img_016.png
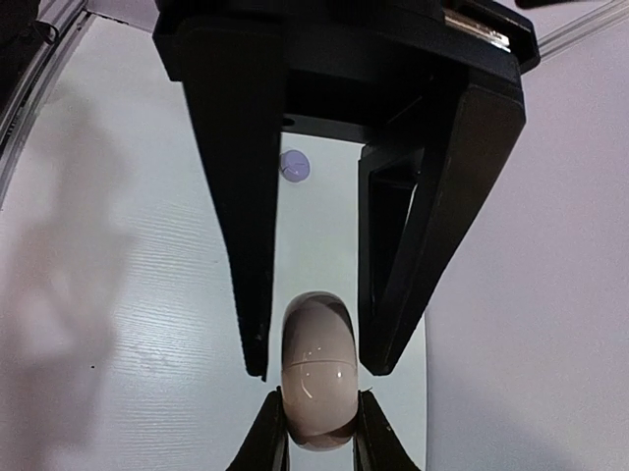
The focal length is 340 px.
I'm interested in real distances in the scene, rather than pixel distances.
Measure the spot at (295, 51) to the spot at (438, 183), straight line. 4.2 cm
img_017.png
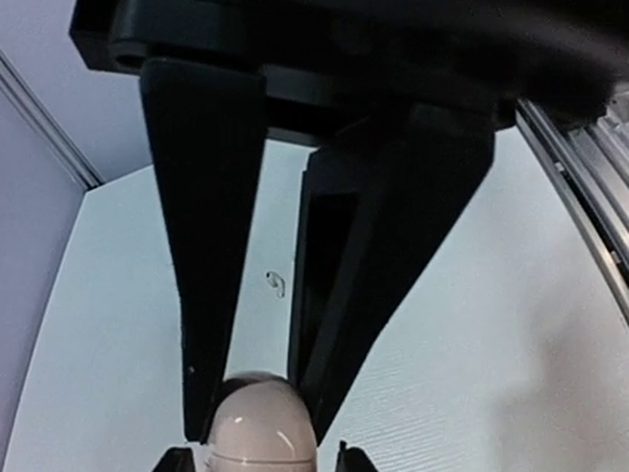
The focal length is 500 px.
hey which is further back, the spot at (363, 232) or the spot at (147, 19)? The spot at (363, 232)
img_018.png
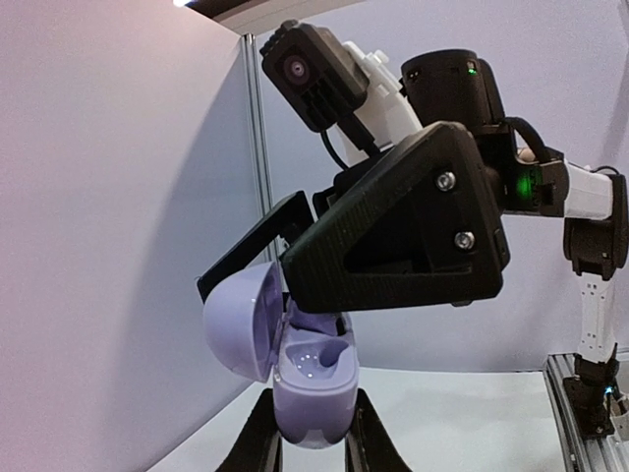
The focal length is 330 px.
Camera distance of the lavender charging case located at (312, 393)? 6.7 cm
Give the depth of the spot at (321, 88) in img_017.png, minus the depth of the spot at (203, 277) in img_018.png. -4.9 cm
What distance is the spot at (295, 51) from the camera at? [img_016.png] 6.5 cm
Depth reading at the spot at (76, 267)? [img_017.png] 72.0 cm
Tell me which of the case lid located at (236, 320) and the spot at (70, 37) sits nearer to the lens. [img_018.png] The case lid located at (236, 320)
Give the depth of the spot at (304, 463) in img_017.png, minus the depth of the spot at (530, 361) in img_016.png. -34.3 cm
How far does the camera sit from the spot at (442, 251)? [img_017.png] 51.0 cm
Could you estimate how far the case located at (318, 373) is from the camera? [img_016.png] 7.6 cm
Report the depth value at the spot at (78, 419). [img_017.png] 52.3 cm
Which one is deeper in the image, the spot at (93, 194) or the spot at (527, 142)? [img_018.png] The spot at (93, 194)
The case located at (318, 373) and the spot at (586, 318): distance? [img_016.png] 51.1 cm
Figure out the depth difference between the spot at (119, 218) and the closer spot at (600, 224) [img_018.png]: 17.7 cm
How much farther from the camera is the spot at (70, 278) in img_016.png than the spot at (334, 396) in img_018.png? 22.5 cm
